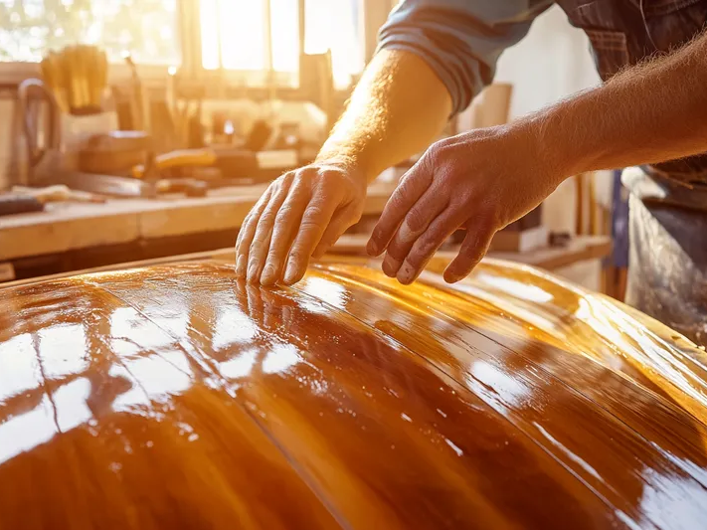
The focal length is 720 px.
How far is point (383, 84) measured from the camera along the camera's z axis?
163 centimetres

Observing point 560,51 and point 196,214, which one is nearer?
point 196,214

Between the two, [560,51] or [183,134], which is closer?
[183,134]

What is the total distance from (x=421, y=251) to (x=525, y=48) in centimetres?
490

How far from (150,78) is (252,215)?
2.93m

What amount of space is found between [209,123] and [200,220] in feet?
5.51

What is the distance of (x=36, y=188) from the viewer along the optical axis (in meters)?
2.88

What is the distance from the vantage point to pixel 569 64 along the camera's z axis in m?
5.28

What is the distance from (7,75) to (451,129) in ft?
8.50

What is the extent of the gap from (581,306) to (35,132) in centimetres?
244

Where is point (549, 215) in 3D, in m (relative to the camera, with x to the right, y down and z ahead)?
(1.11, -0.28, 4.10)

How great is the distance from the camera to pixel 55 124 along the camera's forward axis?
9.61ft

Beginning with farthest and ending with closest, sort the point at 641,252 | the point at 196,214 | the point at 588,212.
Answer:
the point at 588,212
the point at 196,214
the point at 641,252

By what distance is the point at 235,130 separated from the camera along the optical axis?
3.87 meters

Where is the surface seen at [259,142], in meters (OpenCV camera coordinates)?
(-0.47, -0.60, 3.55)

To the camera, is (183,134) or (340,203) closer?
(340,203)

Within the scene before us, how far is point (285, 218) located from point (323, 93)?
2.73 meters

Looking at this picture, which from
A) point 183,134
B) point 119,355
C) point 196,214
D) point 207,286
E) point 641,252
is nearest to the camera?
point 119,355

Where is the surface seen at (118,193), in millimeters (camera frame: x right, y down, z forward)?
(-854, -261, 2610)

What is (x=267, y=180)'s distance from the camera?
3.15 metres

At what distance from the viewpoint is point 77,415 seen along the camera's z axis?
64 centimetres

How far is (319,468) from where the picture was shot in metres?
0.61

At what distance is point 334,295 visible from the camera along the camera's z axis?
1.07 m
